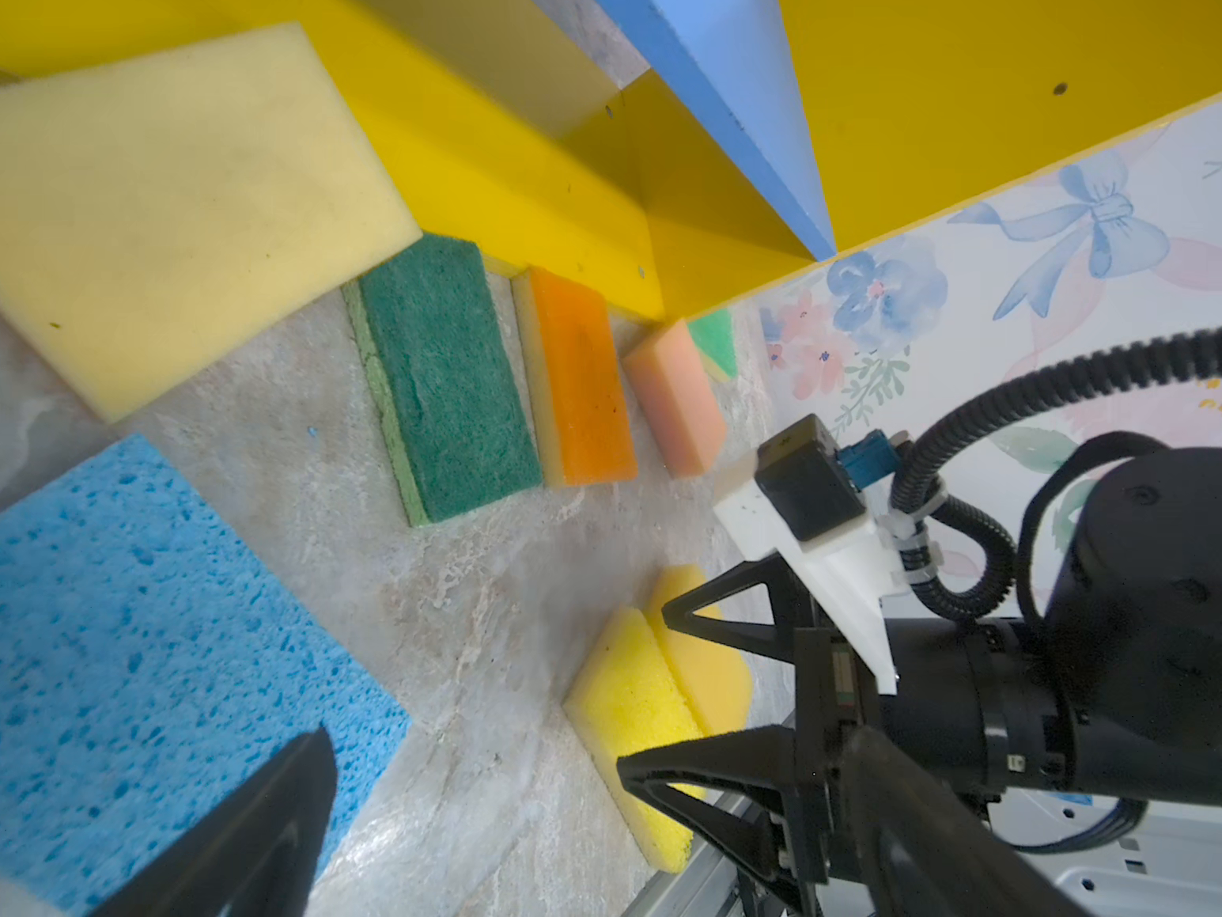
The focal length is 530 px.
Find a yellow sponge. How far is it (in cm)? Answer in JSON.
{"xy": [629, 714], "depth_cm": 28.1}
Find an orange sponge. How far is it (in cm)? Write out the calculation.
Pixel: (666, 371)
Endpoints: (650, 335), (709, 469)
Apparent size = sqrt((709 - 650)^2 + (469 - 335)^2) = 146 px
True size: about 10.5 cm
Distance from the camera = focal length * true size / apparent size = 530 * 10.5 / 146 = 38.1 cm
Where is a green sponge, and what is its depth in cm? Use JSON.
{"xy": [418, 305], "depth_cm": 22.4}
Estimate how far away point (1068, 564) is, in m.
0.154
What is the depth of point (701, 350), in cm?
48.7
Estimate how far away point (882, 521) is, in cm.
18.5
